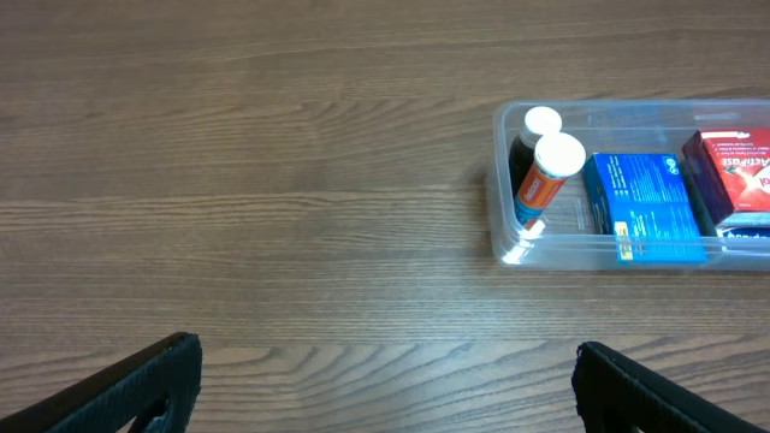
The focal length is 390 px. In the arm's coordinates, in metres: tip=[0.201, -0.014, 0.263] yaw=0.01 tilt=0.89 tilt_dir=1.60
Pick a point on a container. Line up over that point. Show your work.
Container: pixel (619, 126)
Going straight down, the gripper lands at: (390, 385)
Offset right in the picture ≈ 0.211 m
Offset up in the picture ≈ 0.220 m
Picture right, in the arm's axes = (cos(yaw), sin(yaw)) = (cos(0.01), sin(0.01)) = (1.000, 0.010)
Picture up, in the arm's axes = (-sin(yaw), cos(yaw)) = (-0.010, 1.000)
Move = offset right × picture right + offset up × picture up = 0.211 × (1.000, 0.010) + 0.220 × (-0.010, 1.000) = (0.209, 0.222) m
Goal = tip + move = (0.201, -0.014) + (0.209, 0.222) = (0.410, 0.208) m
Distance to move = √(0.209² + 0.222²) = 0.305 m
Already lined up (within 0.02 m)? 0.305 ≥ 0.02, so no
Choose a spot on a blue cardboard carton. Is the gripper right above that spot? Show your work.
Blue cardboard carton: pixel (634, 182)
Going straight down, the gripper lands at: (390, 385)
Offset right in the picture ≈ 0.236 m
Offset up in the picture ≈ 0.182 m
Picture right, in the arm's axes = (cos(yaw), sin(yaw)) = (cos(0.01), sin(0.01)) = (1.000, 0.010)
Picture up, in the arm's axes = (-sin(yaw), cos(yaw)) = (-0.010, 1.000)
Move = offset right × picture right + offset up × picture up = 0.236 × (1.000, 0.010) + 0.182 × (-0.010, 1.000) = (0.234, 0.184) m
Goal = tip + move = (0.201, -0.014) + (0.234, 0.184) = (0.435, 0.170) m
Distance to move = √(0.234² + 0.184²) = 0.298 m
Lined up (within 0.02 m)? 0.298 ≥ 0.02, so no
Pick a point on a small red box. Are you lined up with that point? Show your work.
Small red box: pixel (726, 152)
Going straight down, the gripper lands at: (390, 385)
Offset right in the picture ≈ 0.299 m
Offset up in the picture ≈ 0.191 m
Picture right, in the arm's axes = (cos(yaw), sin(yaw)) = (cos(0.01), sin(0.01)) = (1.000, 0.010)
Picture up, in the arm's axes = (-sin(yaw), cos(yaw)) = (-0.010, 1.000)
Move = offset right × picture right + offset up × picture up = 0.299 × (1.000, 0.010) + 0.191 × (-0.010, 1.000) = (0.297, 0.194) m
Goal = tip + move = (0.201, -0.014) + (0.297, 0.194) = (0.498, 0.180) m
Distance to move = √(0.297² + 0.194²) = 0.355 m
Lined up (within 0.02 m)? 0.355 ≥ 0.02, so no
